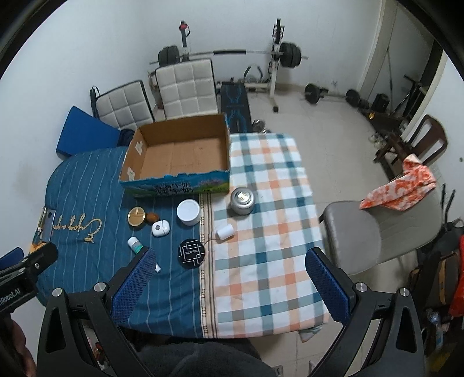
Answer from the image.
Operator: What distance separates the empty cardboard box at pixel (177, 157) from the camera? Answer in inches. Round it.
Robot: around 25 in
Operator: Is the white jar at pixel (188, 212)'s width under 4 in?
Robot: yes
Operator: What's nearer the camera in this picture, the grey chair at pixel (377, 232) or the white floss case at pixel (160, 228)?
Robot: the white floss case
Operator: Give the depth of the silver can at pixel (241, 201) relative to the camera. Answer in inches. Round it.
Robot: around 20 in
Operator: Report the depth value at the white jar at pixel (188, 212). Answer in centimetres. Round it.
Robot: around 50 cm
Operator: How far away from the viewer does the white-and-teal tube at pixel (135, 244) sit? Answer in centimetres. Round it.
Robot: around 46 cm
